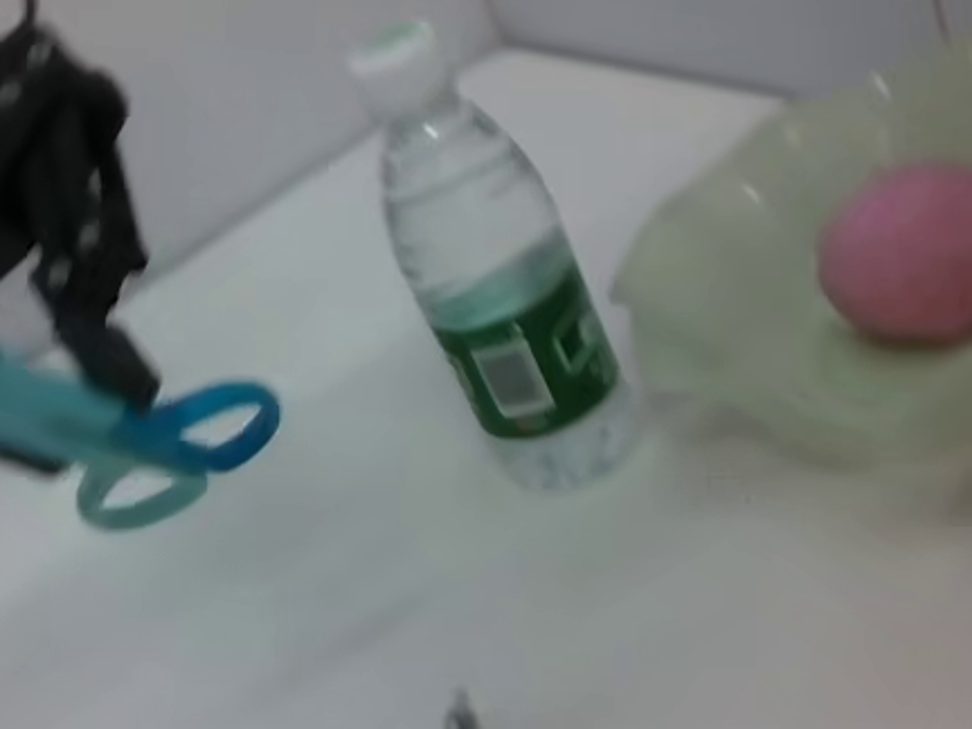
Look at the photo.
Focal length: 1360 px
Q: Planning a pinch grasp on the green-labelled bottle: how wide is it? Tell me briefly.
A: The breadth of the green-labelled bottle is about 0.059 m.
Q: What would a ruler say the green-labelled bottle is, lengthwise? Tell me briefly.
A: The estimated length of the green-labelled bottle is 0.183 m.
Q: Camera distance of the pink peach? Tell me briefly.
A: The distance from the camera to the pink peach is 0.469 m.
